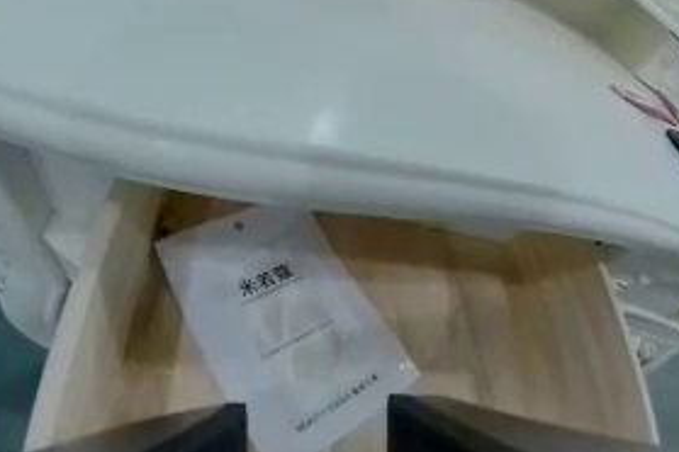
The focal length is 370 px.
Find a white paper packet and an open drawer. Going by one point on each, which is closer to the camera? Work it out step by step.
White paper packet: at (283, 326), depth ~ 21.7 cm
Open drawer: at (514, 307), depth ~ 27.7 cm
Depths: 21.7 < 27.7
Answer: white paper packet
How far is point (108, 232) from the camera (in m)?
0.14
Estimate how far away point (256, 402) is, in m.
0.19
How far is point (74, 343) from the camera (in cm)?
11.2
